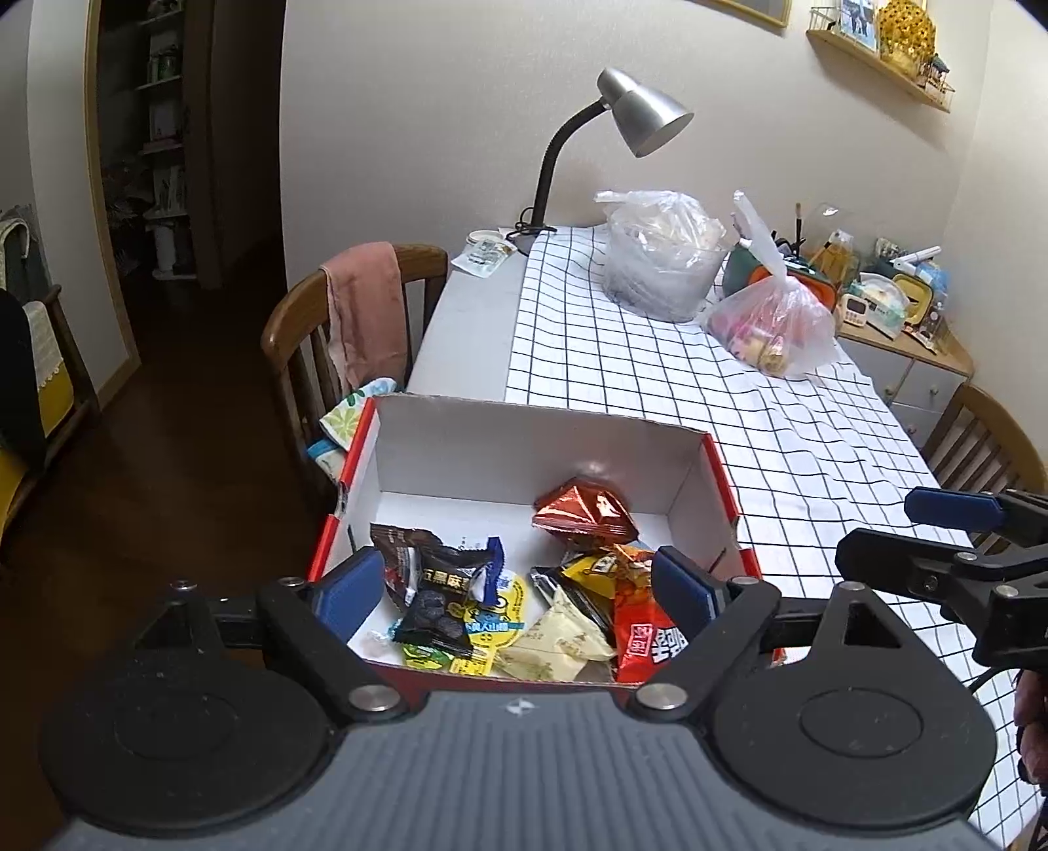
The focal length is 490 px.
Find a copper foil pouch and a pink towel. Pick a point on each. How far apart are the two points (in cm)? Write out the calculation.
Copper foil pouch: at (585, 513), depth ~ 36.7 cm
Pink towel: at (364, 307), depth ~ 78.3 cm
Offset in the image plane ~ 41.7 cm
Depth offset = 78.3 - 36.7 = 41.6 cm
Straight-line distance = sqrt(offset in the image plane**2 + depth offset**2) = sqrt(41.7**2 + 41.6**2) = 58.9 cm
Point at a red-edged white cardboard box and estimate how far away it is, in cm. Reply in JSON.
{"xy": [524, 438], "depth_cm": 39.7}
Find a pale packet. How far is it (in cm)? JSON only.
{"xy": [557, 644], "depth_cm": 29.3}
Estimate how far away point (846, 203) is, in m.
0.968
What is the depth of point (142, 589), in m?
0.958
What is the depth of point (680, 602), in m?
0.115
